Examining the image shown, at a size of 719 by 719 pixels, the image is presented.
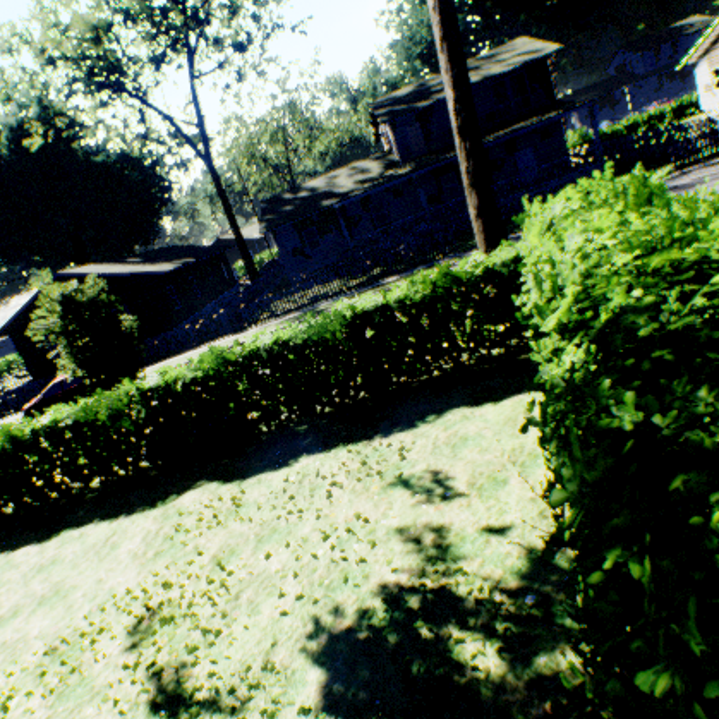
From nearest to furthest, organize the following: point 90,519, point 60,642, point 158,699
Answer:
point 158,699 < point 60,642 < point 90,519

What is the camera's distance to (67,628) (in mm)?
7527

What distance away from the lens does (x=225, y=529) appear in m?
8.89

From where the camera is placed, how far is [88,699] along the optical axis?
19.7 ft

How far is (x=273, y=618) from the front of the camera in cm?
641

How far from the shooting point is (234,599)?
6.99m

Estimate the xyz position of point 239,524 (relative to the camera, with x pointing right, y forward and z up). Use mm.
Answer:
(-2035, 8901, -2767)

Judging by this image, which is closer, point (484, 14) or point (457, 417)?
point (457, 417)

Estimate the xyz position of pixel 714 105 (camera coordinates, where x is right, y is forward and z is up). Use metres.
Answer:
(25.78, 44.41, 18.57)

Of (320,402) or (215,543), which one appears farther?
(320,402)

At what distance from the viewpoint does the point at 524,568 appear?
19.6 ft

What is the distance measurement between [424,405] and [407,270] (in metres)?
18.0

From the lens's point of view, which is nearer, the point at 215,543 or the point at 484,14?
the point at 215,543

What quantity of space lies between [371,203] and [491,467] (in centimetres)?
3299

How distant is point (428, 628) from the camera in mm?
5522

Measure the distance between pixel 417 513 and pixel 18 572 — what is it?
8.05m

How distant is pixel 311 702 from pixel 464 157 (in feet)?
41.5

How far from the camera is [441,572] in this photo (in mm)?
6311

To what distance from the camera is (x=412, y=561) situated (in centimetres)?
664

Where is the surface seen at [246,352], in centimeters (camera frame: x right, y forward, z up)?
(-247, 1157, 12)

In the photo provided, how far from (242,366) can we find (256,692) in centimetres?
711

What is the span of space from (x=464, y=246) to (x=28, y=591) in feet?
84.3

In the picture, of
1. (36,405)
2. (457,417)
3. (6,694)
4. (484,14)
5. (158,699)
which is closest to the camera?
(158,699)
